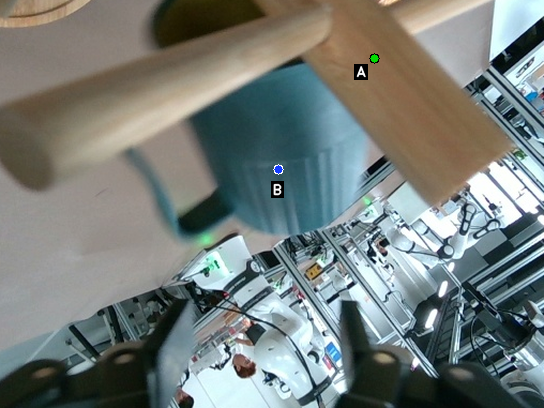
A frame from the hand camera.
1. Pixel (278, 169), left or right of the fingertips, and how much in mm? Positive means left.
-6
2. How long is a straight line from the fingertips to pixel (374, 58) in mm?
117
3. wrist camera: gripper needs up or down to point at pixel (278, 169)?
up
